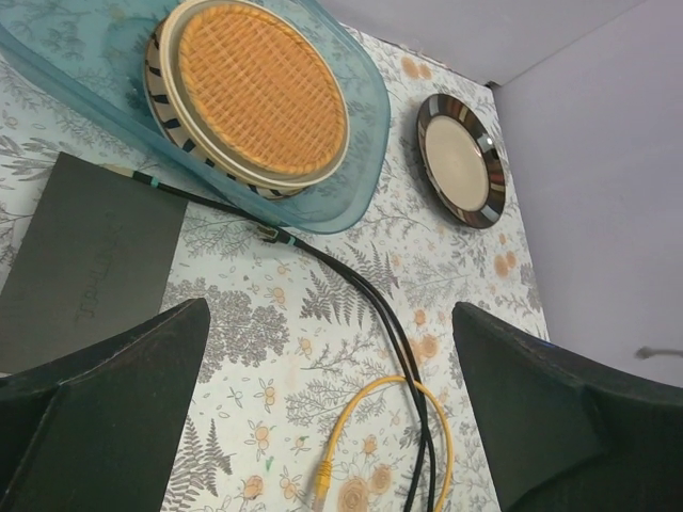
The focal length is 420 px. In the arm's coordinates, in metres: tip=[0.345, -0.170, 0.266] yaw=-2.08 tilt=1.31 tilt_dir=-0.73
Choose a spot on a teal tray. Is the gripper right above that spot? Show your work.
Teal tray: at (79, 48)
Going straight down, the gripper lands at: (136, 366)
Gap right in the image ≈ -0.091 m
Gap up in the image ≈ 0.258 m
Image right, in the arm's axes = (cos(yaw), sin(yaw)) = (cos(-2.08), sin(-2.08)) = (-0.487, -0.873)
Image up, in the arm's axes = (-sin(yaw), cos(yaw)) = (0.873, -0.487)
Move = gap right · image right + gap up · image up = -0.091 · (-0.487, -0.873) + 0.258 · (0.873, -0.487) = (0.270, -0.046) m
Goal = tip + move = (0.345, -0.170) + (0.270, -0.046) = (0.615, -0.216) m
Distance to move = √(0.270² + (-0.046)²) = 0.274 m
Lined up (within 0.02 m)? 0.274 ≥ 0.02, so no
